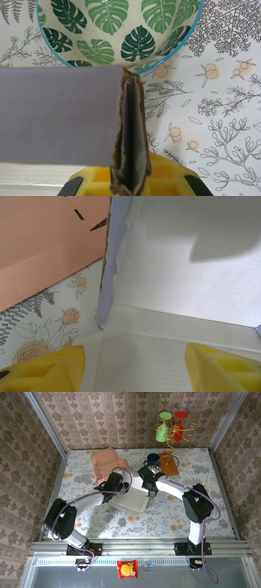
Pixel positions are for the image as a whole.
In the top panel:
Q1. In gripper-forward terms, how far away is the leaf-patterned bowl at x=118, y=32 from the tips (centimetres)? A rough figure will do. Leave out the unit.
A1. 10

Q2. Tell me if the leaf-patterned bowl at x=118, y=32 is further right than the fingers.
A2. no

